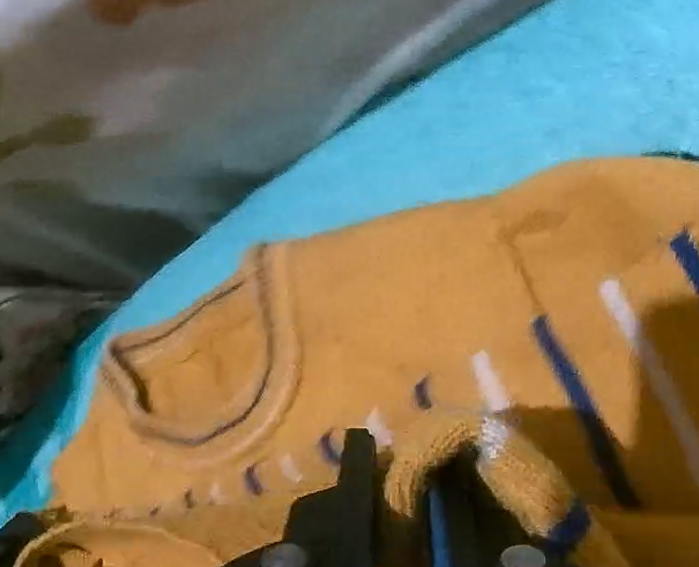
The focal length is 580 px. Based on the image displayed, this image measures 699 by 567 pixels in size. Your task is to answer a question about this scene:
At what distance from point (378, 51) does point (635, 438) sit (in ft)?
0.507

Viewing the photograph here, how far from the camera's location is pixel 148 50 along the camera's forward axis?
6.77 inches

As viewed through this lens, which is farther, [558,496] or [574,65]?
[574,65]

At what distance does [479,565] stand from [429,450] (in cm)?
3.0

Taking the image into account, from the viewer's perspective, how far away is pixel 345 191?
8.90 inches

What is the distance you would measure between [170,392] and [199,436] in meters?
0.039

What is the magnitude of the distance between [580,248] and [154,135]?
0.540 ft

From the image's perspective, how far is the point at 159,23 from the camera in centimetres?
16.2

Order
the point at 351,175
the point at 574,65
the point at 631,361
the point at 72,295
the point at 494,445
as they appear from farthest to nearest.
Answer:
the point at 72,295 > the point at 351,175 > the point at 574,65 > the point at 631,361 > the point at 494,445

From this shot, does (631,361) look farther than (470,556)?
Yes

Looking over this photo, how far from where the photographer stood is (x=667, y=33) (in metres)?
0.150

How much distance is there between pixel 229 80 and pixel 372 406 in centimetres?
12.4

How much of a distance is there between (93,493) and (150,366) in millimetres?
81

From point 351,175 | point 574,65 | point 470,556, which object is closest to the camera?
point 470,556

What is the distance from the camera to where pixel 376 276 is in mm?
185

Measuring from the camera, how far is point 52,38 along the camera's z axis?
155 mm

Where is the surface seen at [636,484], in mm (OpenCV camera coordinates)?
(66, 47, 115)

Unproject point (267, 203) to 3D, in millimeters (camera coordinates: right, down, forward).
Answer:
(-38, -36, 258)

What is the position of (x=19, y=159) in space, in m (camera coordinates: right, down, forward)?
(-0.142, -0.053, 0.213)

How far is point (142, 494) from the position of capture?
0.245 meters

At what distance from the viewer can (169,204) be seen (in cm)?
28.5

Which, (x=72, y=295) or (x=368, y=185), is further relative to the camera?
(x=72, y=295)

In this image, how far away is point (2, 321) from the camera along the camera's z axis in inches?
13.40
